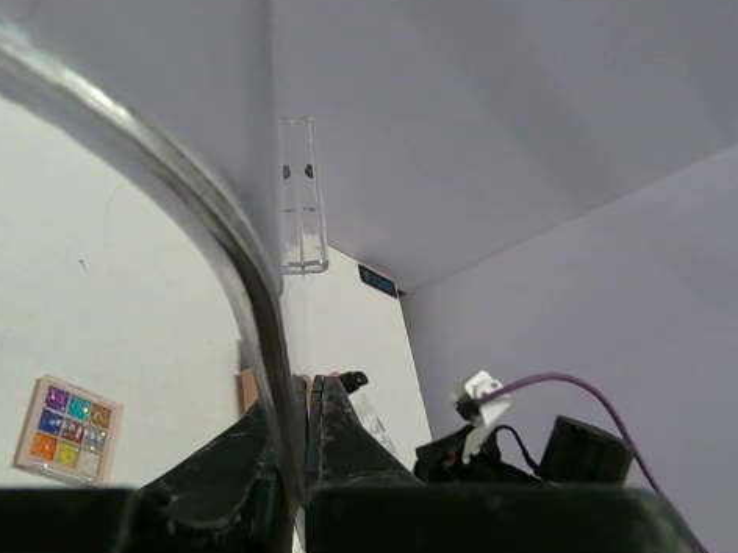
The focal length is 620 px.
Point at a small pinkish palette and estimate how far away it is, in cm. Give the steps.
Position in the image: (71, 424)
Endpoints: (27, 419), (114, 444)
Span in the image = sqrt((114 - 27)^2 + (444 - 419)^2) = 91 px
True span: about 7.1 cm
Depth = focal length * true span / span in the image = 620 * 7.1 / 91 = 48.4 cm
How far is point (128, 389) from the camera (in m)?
0.531
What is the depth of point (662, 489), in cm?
79.5
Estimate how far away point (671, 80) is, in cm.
71.0
